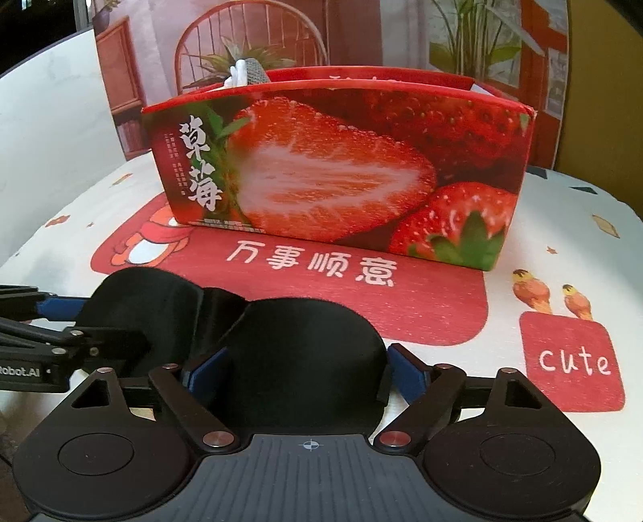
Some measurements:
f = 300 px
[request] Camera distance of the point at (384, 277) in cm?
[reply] 21.1 cm
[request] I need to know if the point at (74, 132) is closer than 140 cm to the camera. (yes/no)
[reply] yes
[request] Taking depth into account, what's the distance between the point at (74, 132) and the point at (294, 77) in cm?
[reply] 100.5 cm
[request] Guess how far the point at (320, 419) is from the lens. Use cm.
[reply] 12.0 cm
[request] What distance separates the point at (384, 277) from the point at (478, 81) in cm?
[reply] 28.1 cm
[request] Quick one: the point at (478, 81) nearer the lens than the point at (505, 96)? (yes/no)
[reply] no
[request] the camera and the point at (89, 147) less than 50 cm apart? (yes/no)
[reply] no
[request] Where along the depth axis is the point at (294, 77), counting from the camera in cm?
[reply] 34.5 cm
